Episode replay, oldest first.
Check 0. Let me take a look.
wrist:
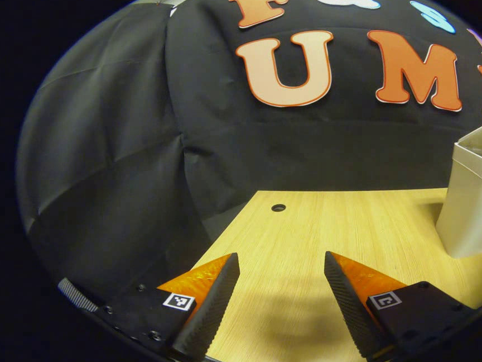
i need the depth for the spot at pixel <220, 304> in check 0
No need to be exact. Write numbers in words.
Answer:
nine centimetres
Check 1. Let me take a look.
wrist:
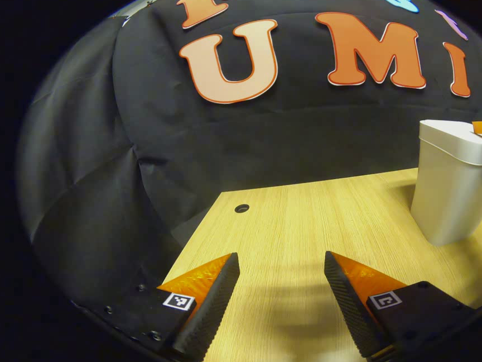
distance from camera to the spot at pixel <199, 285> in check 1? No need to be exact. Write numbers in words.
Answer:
nine centimetres
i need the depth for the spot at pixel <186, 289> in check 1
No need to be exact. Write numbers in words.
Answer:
nine centimetres
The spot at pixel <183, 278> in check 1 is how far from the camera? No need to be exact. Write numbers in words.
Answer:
ten centimetres
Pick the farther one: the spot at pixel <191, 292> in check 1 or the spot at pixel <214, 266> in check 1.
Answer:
the spot at pixel <214, 266> in check 1
